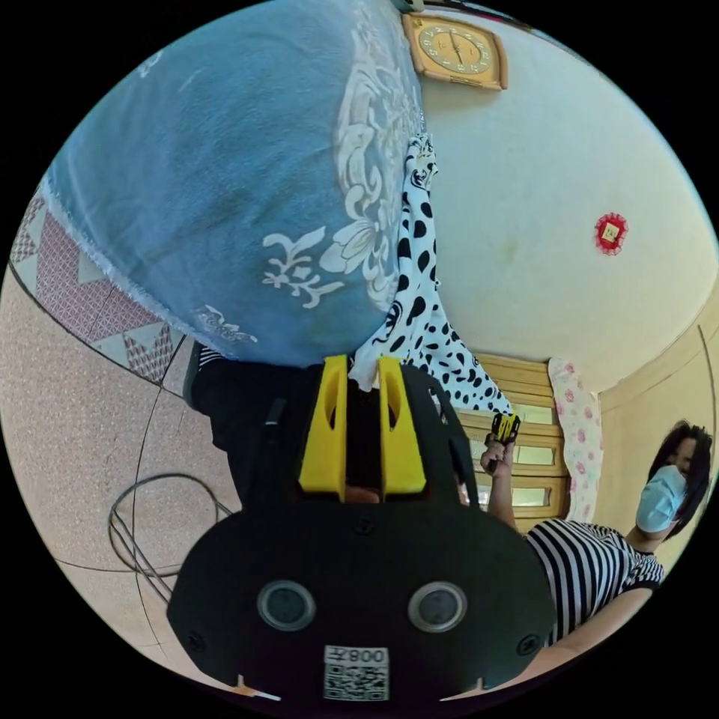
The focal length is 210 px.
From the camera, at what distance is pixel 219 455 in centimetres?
49.3

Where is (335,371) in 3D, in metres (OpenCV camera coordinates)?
(-0.014, 0.003, 0.108)

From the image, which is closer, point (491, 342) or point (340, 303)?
point (340, 303)

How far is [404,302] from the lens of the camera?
149mm

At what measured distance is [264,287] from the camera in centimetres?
10.1

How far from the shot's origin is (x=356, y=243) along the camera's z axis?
9.1 centimetres

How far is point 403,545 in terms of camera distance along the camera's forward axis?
4.2 cm

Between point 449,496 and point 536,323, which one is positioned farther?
point 536,323

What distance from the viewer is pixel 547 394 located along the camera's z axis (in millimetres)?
1312

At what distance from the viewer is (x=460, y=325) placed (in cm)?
138.6

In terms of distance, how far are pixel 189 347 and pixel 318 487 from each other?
51.0 cm

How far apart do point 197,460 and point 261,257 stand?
1.997 feet

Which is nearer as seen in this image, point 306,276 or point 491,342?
point 306,276

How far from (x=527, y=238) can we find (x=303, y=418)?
1.139 m

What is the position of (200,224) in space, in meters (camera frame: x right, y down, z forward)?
(-0.069, -0.060, 0.061)

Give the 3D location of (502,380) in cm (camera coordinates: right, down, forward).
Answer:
(110.7, 12.1, 144.5)

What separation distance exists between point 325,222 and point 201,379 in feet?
1.334

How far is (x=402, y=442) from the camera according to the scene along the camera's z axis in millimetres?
75

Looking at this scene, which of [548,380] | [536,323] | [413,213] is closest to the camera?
[413,213]

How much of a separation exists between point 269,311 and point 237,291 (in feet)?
0.082

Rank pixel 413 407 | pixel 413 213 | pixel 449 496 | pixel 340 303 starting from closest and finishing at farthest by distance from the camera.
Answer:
pixel 449 496 → pixel 413 407 → pixel 340 303 → pixel 413 213

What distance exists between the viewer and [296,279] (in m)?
0.096
